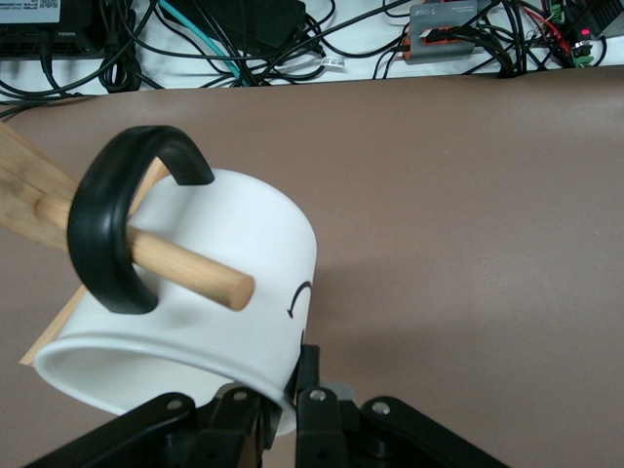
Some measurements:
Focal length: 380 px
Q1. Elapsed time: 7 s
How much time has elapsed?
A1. 7 seconds have elapsed.

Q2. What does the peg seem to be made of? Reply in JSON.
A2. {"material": "wood"}

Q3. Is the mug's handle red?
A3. No, it's black.

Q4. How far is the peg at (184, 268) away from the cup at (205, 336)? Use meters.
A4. 0.023 metres

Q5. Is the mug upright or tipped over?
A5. The mug is tipped over, hanging with its opening facing downward.

